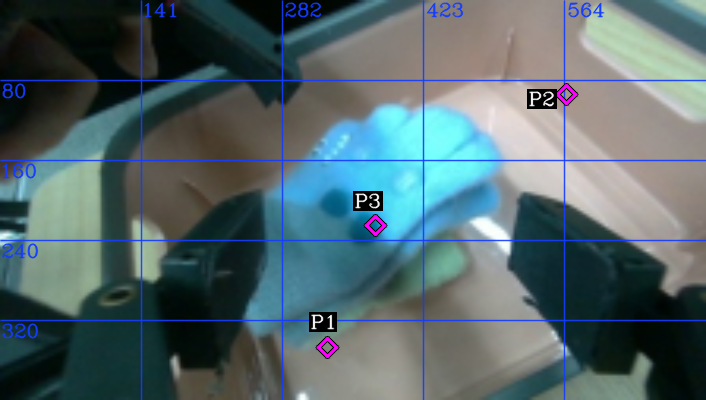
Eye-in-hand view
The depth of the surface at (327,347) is 19.5 centimeters.
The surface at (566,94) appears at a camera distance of 22.6 centimeters.
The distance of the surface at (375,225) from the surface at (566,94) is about 16.6 centimeters.
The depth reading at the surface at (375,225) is 14.9 centimeters.
